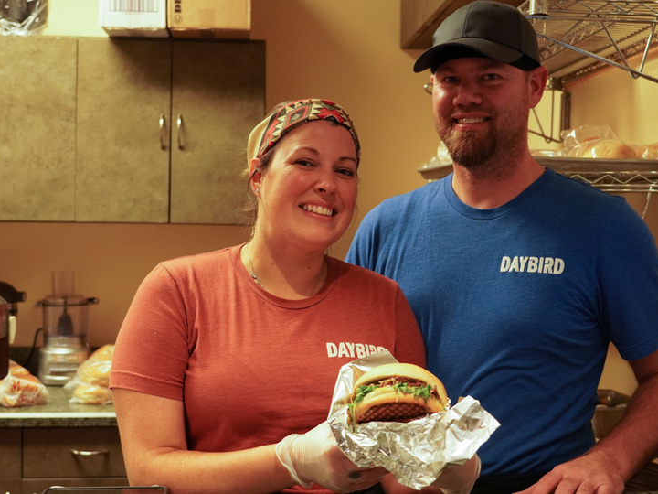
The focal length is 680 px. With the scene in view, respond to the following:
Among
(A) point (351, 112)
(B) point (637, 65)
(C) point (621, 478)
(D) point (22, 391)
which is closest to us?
(C) point (621, 478)

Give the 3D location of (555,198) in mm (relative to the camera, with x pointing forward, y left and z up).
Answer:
(1482, -491, 106)

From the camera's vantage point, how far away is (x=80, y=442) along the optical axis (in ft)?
7.43

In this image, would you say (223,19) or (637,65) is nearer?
(637,65)

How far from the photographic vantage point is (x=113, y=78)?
8.35ft

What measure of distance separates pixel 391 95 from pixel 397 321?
5.77 ft

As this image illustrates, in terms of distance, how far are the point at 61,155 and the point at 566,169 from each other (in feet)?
6.00

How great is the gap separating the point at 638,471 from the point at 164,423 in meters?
0.92

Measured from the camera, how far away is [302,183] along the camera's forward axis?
1287 millimetres

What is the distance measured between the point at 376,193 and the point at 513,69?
1.52 metres

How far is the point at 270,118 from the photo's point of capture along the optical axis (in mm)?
1385

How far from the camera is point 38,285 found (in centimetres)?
285

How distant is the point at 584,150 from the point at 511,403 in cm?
69

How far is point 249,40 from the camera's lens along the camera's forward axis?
2.60 metres

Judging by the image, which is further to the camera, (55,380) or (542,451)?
(55,380)

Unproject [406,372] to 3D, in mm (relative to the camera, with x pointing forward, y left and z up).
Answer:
(1055, -120, -194)

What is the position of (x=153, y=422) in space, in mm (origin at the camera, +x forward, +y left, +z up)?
(1180, 305, -304)

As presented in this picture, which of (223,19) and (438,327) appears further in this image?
(223,19)

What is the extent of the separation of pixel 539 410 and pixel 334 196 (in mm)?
607

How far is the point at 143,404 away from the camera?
3.86 feet

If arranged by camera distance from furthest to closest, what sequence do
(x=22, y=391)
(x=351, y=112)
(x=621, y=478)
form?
1. (x=351, y=112)
2. (x=22, y=391)
3. (x=621, y=478)

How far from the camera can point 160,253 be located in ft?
9.45

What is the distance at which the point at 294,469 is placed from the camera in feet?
3.59
